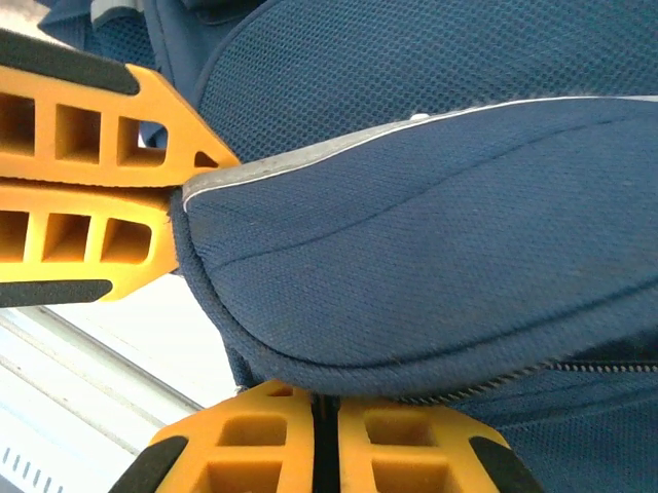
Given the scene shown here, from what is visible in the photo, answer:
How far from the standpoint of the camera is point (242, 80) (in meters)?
0.12

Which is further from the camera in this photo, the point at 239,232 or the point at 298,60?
the point at 298,60

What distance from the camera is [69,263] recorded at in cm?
8.4

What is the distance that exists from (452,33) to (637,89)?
45 millimetres

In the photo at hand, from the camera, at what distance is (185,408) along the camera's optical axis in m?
0.27

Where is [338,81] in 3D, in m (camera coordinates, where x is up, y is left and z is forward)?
(0.045, -0.003, 0.111)

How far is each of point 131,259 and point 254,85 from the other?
0.06 metres

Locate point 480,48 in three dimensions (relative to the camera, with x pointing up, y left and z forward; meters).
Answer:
(0.050, -0.039, 0.102)

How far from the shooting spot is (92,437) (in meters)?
0.30

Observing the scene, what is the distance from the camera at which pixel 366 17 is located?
0.12m

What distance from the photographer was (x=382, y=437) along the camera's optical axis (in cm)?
7.3

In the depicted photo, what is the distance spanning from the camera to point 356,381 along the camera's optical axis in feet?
0.21

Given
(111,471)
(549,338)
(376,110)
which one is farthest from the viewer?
(111,471)

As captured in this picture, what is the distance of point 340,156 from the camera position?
9.1 cm

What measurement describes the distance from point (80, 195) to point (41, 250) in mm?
14

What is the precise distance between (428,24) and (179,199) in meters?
0.08

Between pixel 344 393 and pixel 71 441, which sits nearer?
pixel 344 393

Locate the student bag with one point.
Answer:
(463, 204)
